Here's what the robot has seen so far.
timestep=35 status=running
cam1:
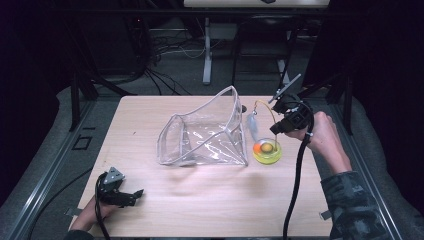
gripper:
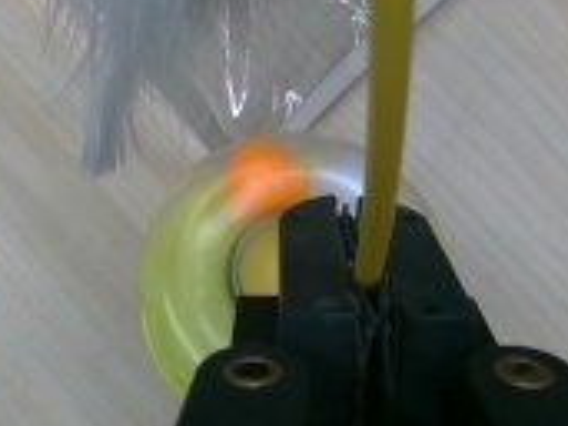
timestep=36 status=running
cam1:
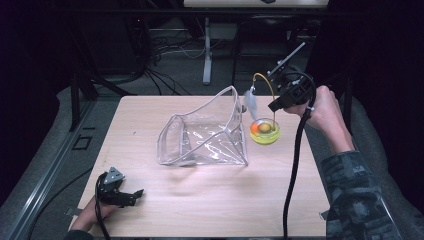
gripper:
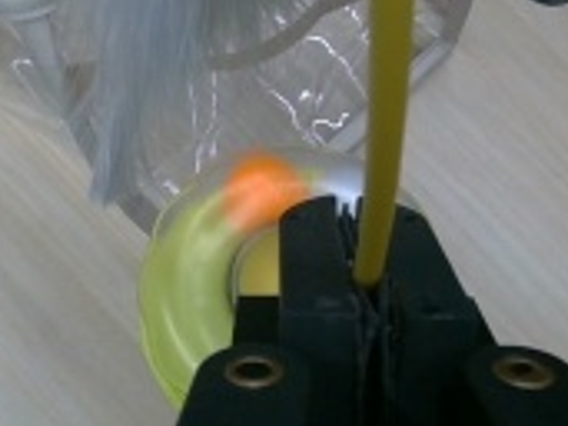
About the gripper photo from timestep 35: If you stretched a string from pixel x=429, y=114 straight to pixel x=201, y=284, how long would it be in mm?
206 mm.
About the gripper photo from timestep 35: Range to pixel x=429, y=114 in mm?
344 mm.
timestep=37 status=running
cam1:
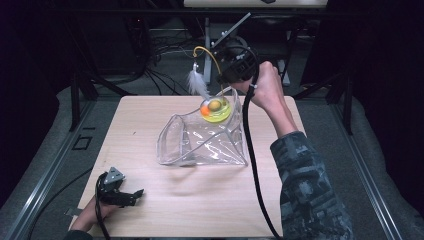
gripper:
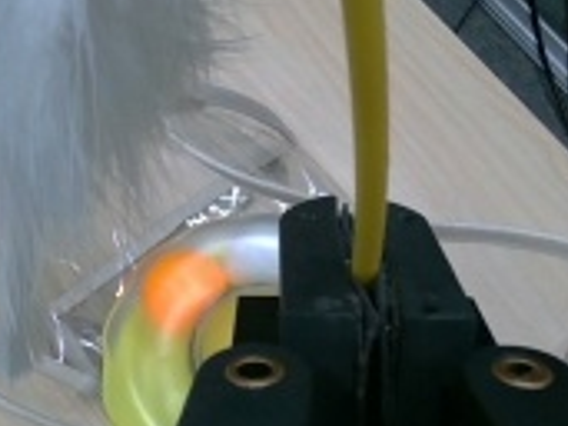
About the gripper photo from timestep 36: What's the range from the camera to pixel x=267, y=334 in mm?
92 mm.
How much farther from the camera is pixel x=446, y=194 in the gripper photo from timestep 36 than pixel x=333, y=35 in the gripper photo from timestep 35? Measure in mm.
67 mm.
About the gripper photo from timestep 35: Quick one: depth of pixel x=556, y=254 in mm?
341 mm.
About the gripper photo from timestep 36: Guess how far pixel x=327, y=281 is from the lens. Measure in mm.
90 mm.
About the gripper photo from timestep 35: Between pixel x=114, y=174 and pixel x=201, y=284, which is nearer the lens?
Pixel x=201, y=284.
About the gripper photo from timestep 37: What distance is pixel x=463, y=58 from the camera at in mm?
553 mm.
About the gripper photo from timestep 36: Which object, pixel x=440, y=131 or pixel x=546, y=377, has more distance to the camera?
Pixel x=440, y=131.
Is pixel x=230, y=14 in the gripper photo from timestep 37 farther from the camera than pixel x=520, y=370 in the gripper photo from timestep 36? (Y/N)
Y.
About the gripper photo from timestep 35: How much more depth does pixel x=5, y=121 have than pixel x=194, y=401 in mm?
260 mm.
